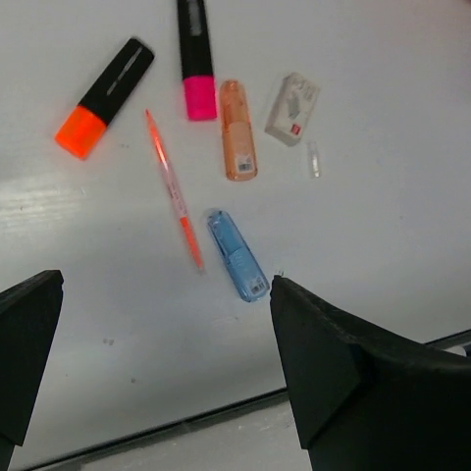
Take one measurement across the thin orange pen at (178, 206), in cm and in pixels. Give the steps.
Physical size ≈ 14.1 cm
Endpoints: (147, 110), (200, 270)
Apparent size = √((200 - 147)² + (270 - 110)²) = 169 px
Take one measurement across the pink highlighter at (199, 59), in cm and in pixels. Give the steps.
Physical size ≈ 2.5 cm
Endpoints: (180, 61), (211, 59)
Apparent size = √((211 - 180)² + (61 - 59)²) = 31 px
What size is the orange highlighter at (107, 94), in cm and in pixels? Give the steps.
Physical size ≈ 10.4 cm
Endpoints: (67, 151), (144, 44)
Apparent size = √((144 - 67)² + (151 - 44)²) = 132 px
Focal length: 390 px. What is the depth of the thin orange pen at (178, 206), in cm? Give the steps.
Distance = focal length · physical size / apparent size = 390 · 14.1 / 169 = 32.5 cm
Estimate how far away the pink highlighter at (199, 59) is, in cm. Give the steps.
Distance = focal length · physical size / apparent size = 390 · 2.5 / 31 = 31.5 cm
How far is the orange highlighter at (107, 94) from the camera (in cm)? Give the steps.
Distance = focal length · physical size / apparent size = 390 · 10.4 / 132 = 30.7 cm
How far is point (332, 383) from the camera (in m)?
0.088
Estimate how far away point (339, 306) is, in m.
0.372
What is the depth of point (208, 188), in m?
0.332
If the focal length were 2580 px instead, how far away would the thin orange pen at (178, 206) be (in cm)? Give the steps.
Distance = focal length · physical size / apparent size = 2580 · 14.1 / 169 = 215.3 cm
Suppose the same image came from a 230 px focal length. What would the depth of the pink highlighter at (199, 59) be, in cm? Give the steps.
Distance = focal length · physical size / apparent size = 230 · 2.5 / 31 = 18.5 cm
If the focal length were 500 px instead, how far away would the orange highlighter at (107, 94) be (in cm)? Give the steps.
Distance = focal length · physical size / apparent size = 500 · 10.4 / 132 = 39.4 cm
